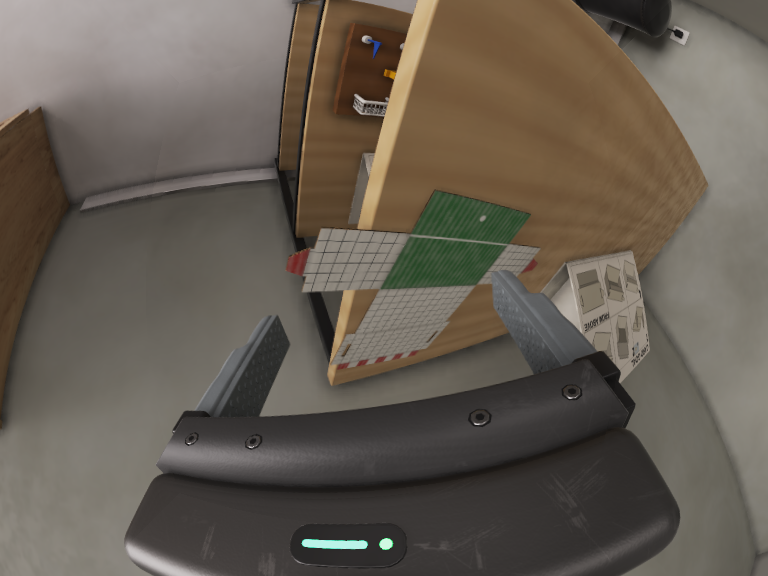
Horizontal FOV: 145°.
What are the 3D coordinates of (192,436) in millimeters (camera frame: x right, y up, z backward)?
(-50, -39, -62)

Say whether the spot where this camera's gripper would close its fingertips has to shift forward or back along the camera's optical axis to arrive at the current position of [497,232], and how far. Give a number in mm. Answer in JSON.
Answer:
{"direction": "forward", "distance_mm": 183}

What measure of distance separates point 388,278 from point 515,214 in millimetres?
165

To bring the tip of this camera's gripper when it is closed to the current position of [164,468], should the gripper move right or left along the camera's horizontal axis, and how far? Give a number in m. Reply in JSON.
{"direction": "left", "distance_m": 0.056}

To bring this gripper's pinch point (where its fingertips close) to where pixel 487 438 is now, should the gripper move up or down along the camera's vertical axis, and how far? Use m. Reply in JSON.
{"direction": "down", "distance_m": 0.016}

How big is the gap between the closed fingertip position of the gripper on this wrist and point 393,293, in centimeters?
19.9

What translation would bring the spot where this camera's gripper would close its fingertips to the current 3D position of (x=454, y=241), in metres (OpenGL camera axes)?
(0.075, 0.062, -0.165)

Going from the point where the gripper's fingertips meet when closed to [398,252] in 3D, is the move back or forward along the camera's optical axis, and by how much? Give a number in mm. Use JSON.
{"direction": "forward", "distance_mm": 144}

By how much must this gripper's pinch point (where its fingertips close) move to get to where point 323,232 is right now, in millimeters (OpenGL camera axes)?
(-49, 57, -87)

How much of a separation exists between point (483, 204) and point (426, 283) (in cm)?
11.9

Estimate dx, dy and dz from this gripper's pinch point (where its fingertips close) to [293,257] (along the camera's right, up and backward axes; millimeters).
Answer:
(-77, 37, -95)

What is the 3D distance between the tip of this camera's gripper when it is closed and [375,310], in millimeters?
213

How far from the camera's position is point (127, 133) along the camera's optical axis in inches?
24.01

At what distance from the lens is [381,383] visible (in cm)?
56.5

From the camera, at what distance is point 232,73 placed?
648mm

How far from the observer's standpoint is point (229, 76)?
651 mm

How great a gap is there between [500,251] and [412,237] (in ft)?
0.494

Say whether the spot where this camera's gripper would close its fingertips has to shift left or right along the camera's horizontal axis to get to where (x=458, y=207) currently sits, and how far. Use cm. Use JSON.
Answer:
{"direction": "right", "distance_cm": 7.1}

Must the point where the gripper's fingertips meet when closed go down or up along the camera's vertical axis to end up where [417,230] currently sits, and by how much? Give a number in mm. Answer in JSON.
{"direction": "up", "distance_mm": 66}

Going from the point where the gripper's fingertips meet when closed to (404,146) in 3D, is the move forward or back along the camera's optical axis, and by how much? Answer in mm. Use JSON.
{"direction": "forward", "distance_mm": 53}
